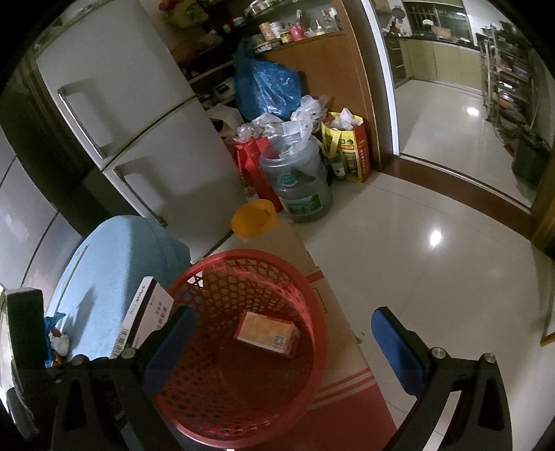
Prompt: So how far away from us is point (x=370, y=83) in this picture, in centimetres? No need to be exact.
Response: ~71 centimetres

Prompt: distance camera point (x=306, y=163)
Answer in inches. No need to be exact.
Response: ~32 inches

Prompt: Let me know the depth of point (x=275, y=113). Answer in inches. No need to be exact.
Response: ~39 inches

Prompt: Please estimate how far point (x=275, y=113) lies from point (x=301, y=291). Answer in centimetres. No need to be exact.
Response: ~107 centimetres

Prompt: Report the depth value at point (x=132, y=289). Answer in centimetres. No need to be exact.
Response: ~25 centimetres

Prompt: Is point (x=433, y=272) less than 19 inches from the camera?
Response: No

